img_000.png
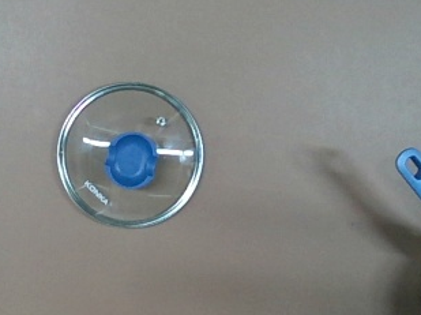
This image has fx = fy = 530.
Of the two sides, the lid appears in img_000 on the left.
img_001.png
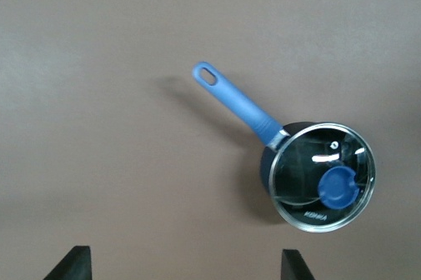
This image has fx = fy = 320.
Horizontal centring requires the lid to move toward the left.
